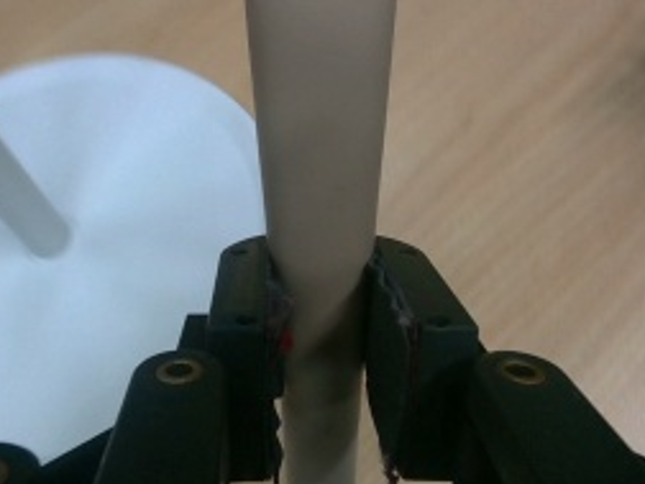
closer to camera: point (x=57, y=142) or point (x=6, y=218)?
Point (x=6, y=218)
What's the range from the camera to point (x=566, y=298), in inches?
9.0 in
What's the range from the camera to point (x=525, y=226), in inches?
9.6 in
